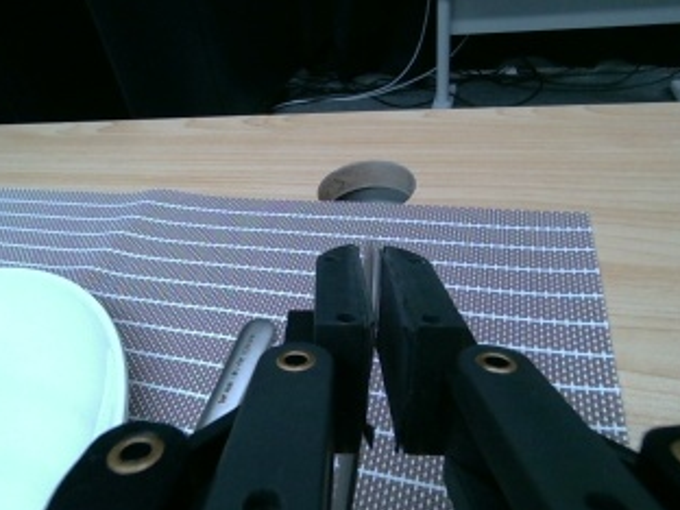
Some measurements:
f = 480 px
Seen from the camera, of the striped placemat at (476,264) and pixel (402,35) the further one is pixel (402,35).
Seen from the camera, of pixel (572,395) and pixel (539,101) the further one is pixel (539,101).
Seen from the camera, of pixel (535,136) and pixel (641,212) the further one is pixel (535,136).
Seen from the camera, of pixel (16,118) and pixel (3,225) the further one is pixel (16,118).
